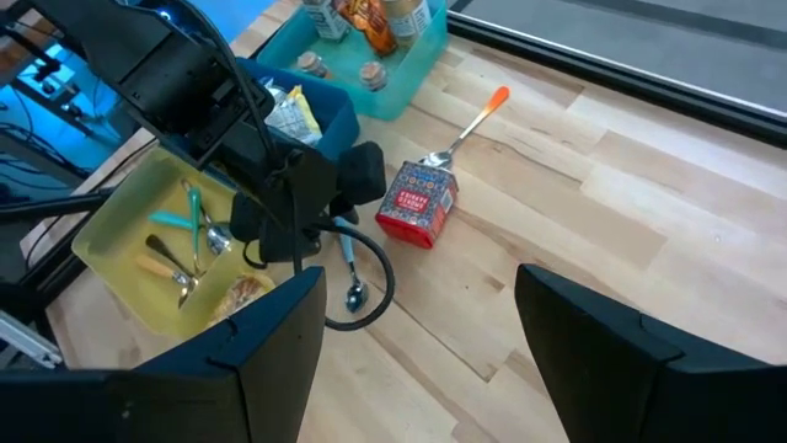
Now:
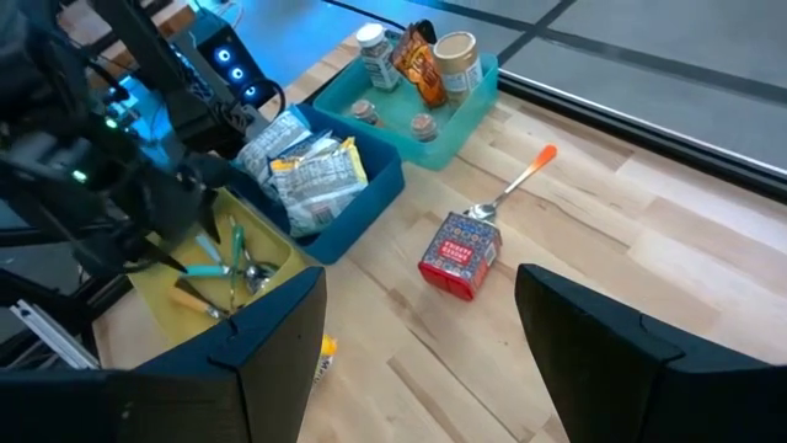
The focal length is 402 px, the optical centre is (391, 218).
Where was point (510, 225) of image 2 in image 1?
[466, 170]
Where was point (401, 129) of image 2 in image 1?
[351, 80]
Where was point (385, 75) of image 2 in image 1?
[331, 24]
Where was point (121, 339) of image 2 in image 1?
[77, 319]
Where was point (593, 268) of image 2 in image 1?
[547, 206]
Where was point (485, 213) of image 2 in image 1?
[440, 160]
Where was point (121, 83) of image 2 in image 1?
[48, 52]
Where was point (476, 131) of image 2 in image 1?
[428, 77]
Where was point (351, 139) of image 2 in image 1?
[298, 88]
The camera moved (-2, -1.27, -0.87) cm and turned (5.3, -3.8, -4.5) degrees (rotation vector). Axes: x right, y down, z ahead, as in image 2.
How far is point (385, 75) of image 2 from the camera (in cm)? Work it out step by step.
Match in image 1: (331, 24)
Lens distortion: small
With the camera's turn undone = (331, 24) rotated by (-5.3, 3.8, 4.5) degrees = (373, 66)
Parallax in x = 373 - 385 = -12 px
Pixels from centre = 373 - 391 = -18 px
Depth = (focal length * move right - pixels from centre * move ahead) / parallax = (402 * (-2) - (-18) * (-0.87)) / (-12) = (-804 - 15.66) / (-12) = -819.66 / (-12) = 68.3 cm
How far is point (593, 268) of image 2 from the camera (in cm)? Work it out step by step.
Match in image 1: (547, 206)
Lens distortion: small
With the camera's turn undone = (547, 206) rotated by (-5.3, 3.8, 4.5) degrees = (578, 257)
Parallax in x = 578 - 593 = -15 px
Pixels from centre = 578 - 391 = 187 px
Depth = (focal length * move right - pixels from centre * move ahead) / parallax = (402 * (-2) - 187 * (-0.87)) / (-15) = (-804 - (-162.69)) / (-15) = -641.31 / (-15) = 42.8 cm
